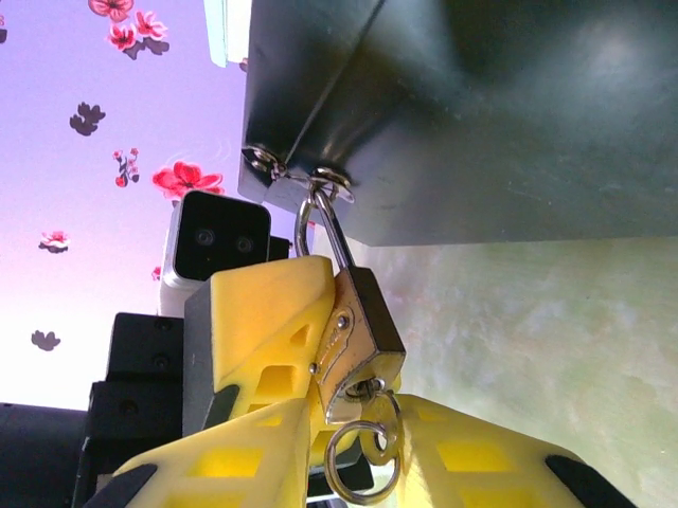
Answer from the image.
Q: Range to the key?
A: 9.1 cm or so.
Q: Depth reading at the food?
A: I can't spot any food.
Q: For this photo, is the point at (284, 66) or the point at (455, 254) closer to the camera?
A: It's the point at (284, 66).
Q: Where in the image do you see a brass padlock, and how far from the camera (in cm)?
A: (360, 328), 9.0 cm
